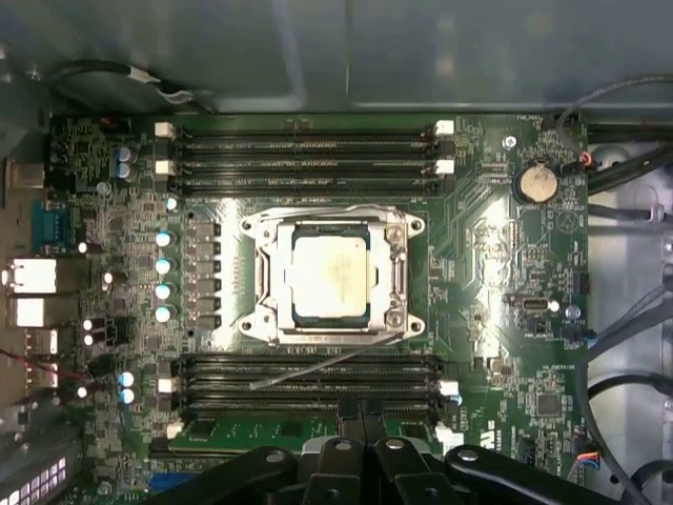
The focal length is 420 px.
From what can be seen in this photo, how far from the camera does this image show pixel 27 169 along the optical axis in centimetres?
21.0

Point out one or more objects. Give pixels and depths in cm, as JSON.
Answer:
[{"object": "motherboard", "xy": [494, 242], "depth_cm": 23.2}, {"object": "cpu cover", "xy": [391, 276], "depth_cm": 22.6}, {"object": "thin locking lever", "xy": [327, 364], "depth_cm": 23.1}]

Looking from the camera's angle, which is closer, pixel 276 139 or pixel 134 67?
pixel 134 67

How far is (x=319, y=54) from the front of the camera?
172 millimetres

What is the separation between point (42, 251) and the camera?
0.747ft

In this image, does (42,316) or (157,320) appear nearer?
(42,316)

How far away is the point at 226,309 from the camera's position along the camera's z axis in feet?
0.767

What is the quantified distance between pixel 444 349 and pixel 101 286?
0.642ft

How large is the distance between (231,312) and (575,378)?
0.191 m

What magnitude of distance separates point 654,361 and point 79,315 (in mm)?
334

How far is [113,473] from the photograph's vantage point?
23.5cm

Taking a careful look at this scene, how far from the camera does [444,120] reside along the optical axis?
0.232 meters

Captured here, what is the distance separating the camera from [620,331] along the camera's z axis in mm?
193

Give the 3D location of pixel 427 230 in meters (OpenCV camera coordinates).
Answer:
(0.052, -0.015, 0.233)

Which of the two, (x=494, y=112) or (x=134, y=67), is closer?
(x=134, y=67)

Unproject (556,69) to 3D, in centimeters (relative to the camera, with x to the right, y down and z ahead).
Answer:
(9.9, -8.3, 18.4)

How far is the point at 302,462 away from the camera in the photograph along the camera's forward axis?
109mm

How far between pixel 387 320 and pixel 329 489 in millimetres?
142
